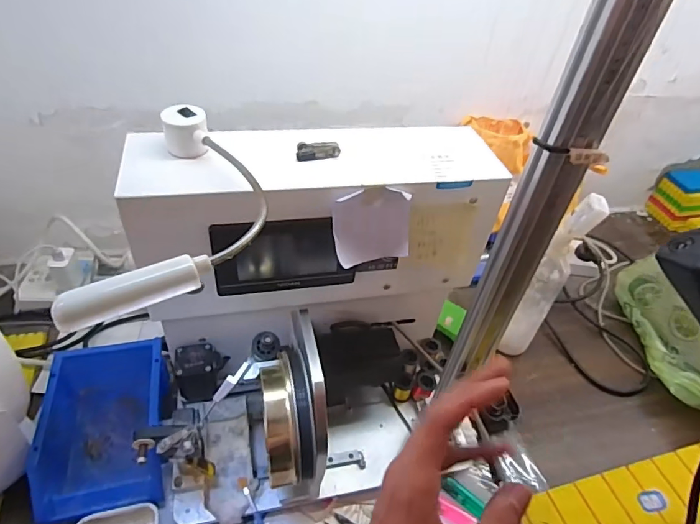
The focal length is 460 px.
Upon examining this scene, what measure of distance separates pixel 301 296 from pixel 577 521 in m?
0.408

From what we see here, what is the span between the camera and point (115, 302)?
0.255 metres

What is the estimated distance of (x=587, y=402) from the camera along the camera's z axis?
65.7 centimetres

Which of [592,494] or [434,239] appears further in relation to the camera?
[592,494]

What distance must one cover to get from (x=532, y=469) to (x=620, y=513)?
0.101m

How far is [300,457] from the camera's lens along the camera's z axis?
1.306 ft

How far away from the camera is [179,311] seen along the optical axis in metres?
0.488

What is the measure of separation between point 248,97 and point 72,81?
232 millimetres

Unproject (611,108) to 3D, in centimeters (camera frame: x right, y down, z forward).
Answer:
(17.5, -10.3, 30.7)

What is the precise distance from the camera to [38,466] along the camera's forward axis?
473 mm

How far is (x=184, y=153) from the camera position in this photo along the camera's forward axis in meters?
0.401

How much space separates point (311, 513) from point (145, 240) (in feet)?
1.175

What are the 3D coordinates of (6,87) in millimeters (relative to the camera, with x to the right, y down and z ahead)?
(-448, -228, 597)

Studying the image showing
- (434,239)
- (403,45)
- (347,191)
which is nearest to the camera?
(347,191)

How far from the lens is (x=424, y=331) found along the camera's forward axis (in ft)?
2.140

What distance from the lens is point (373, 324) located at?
0.599m

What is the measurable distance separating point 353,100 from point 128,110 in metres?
0.328

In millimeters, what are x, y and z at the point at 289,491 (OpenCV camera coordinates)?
(-67, 252, 505)

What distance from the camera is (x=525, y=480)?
0.573m

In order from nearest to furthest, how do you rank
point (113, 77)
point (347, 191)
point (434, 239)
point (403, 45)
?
1. point (347, 191)
2. point (434, 239)
3. point (113, 77)
4. point (403, 45)

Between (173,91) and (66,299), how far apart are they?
485mm

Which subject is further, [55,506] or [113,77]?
[113,77]
